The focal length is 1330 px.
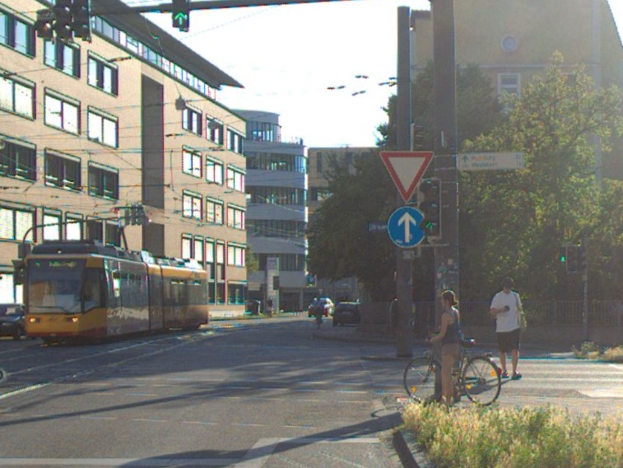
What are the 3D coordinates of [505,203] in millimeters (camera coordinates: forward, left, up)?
(49591, -7263, 1108)

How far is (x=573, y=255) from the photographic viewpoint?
4622 centimetres

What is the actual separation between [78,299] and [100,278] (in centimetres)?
116

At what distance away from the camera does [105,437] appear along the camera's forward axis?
1466 centimetres

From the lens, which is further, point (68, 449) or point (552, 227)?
point (552, 227)

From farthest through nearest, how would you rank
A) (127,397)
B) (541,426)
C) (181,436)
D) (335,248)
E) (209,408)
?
(335,248), (127,397), (209,408), (181,436), (541,426)

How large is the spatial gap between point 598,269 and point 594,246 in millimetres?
1029

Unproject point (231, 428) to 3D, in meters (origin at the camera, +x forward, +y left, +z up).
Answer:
(15.56, 0.92, -2.14)

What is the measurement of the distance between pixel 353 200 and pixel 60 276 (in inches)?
520

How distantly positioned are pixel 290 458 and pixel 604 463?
3255 mm

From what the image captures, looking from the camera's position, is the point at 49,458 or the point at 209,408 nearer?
the point at 49,458

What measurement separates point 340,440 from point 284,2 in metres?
9.10

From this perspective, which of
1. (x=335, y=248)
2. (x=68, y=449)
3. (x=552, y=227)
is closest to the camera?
(x=68, y=449)

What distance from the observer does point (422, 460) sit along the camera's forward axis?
1141 cm

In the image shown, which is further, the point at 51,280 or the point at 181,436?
the point at 51,280

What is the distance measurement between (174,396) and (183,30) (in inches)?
216

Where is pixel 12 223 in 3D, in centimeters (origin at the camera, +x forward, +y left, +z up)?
(7957, 1697, 48)

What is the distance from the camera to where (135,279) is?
54.7m

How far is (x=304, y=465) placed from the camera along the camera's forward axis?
39.2 ft

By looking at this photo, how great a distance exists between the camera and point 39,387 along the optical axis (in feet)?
76.0

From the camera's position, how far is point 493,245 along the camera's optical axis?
4623 centimetres

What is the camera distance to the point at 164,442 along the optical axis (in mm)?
13926

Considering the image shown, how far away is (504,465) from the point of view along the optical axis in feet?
34.9
